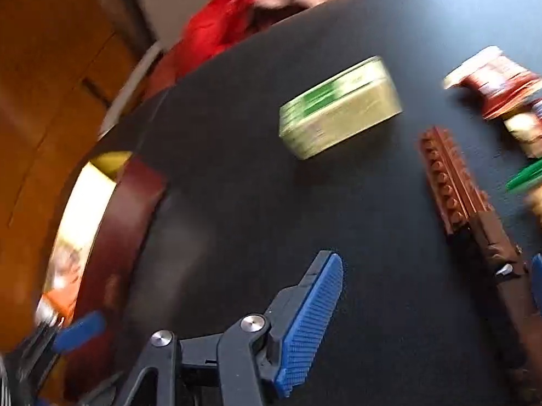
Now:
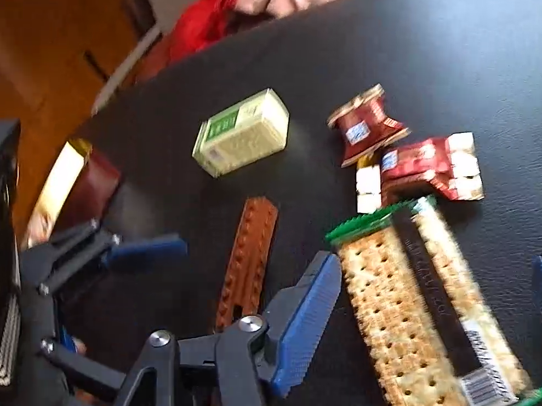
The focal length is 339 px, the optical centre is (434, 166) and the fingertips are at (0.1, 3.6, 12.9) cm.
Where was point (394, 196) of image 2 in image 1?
out of view
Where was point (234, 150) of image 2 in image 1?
[336, 124]
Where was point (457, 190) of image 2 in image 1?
out of view
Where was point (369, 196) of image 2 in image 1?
[534, 142]
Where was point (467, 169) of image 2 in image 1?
out of view
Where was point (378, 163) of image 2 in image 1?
[532, 111]
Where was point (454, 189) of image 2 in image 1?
out of view
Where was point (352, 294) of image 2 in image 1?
out of view
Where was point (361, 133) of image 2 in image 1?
[498, 87]
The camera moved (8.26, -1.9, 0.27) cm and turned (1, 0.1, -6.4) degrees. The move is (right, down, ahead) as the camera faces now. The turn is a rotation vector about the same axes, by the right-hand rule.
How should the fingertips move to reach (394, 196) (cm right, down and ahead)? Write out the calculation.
In image 1: out of view, so can't triangulate
Estimated depth: about 16.3 cm
Right of the camera = (x - centre x) * depth / focal length = (394 - 434) * 16.3 / 339 = -1.9 cm
Down from the camera = (y - centre y) * depth / focal length = (196 - 166) * 16.3 / 339 = 1.4 cm
Offset = (right, down, depth) - fingertips = (-1.9, 1.4, 16.3) - (0.1, 3.6, 12.9) = (-2.0, -2.2, 3.4) cm
Between the fingers? no
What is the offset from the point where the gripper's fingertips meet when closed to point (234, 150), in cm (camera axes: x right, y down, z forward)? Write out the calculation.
In image 1: (336, 124)
Lens distortion: too large to triangulate
Estimated depth: about 21.2 cm
Right of the camera: about -14.3 cm
Down from the camera: about -1.1 cm
Offset = (right, down, depth) - fingertips = (-14.3, -1.1, 21.2) - (0.1, 3.6, 12.9) = (-14.4, -4.7, 8.3) cm
Between the fingers? no
